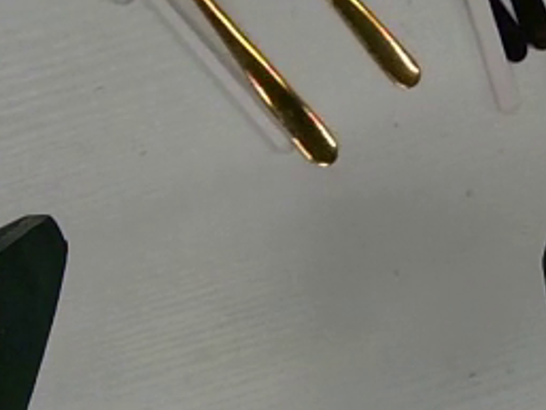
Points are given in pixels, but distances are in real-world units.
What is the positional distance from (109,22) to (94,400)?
13.4 cm

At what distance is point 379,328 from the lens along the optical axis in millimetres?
314

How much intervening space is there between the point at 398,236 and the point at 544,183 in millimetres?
59

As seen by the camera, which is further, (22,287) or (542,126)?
(542,126)

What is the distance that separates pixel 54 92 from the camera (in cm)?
27.7

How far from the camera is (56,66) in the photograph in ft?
0.904

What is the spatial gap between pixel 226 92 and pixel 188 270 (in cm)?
6.5

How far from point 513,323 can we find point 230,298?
0.361ft

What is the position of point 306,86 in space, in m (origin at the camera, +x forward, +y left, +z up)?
(0.287, -0.012, 0.041)

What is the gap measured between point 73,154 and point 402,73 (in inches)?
4.58

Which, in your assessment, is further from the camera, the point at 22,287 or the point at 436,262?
the point at 436,262

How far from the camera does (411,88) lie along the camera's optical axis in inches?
11.46

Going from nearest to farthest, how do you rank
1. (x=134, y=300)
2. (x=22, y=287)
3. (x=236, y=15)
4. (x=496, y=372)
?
(x=22, y=287) < (x=236, y=15) < (x=134, y=300) < (x=496, y=372)

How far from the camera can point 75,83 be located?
0.278 meters

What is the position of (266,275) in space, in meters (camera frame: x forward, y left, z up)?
(0.303, 0.002, -0.025)

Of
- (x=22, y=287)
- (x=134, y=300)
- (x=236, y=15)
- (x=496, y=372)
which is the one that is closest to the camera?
(x=22, y=287)

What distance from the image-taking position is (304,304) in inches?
12.12

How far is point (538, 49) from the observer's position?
29.3cm

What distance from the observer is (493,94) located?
0.967 ft

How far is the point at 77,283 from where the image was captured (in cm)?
29.5

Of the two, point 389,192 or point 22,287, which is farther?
point 389,192

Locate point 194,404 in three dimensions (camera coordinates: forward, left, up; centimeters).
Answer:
(31.3, 2.8, -7.3)

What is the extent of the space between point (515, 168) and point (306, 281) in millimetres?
88
